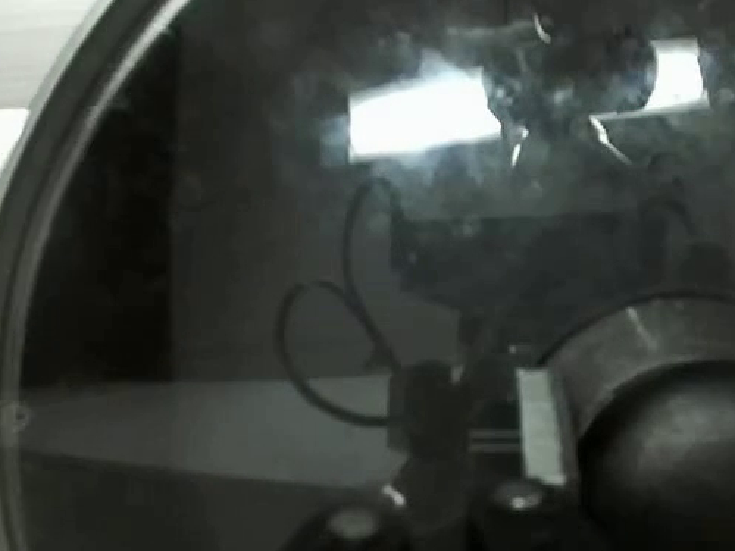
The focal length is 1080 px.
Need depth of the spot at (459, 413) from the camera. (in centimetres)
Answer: Somewhere near 20.2 centimeters.
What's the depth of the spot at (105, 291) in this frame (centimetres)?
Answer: That's 21.0 centimeters.
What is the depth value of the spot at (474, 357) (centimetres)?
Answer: Estimated at 20.2 centimeters.
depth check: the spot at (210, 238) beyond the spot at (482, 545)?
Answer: Yes
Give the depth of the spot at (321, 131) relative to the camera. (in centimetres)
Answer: 20.4 centimeters.
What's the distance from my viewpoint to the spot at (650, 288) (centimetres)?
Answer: Around 19.8 centimeters.
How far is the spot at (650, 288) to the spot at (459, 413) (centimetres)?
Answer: About 4.3 centimeters apart.
